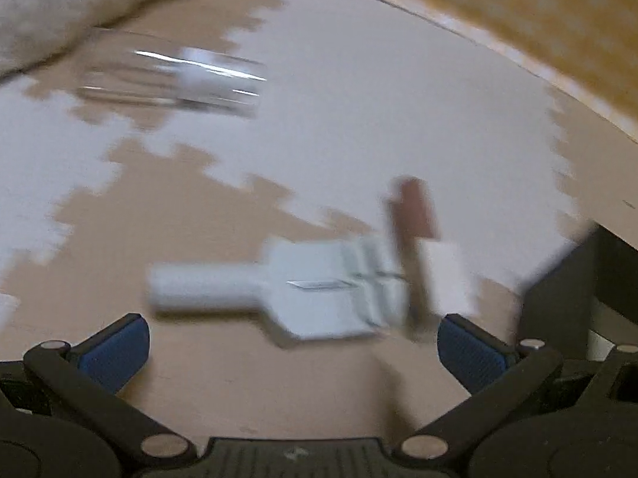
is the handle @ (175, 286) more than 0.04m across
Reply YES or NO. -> NO
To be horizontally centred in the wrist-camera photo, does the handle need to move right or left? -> Right
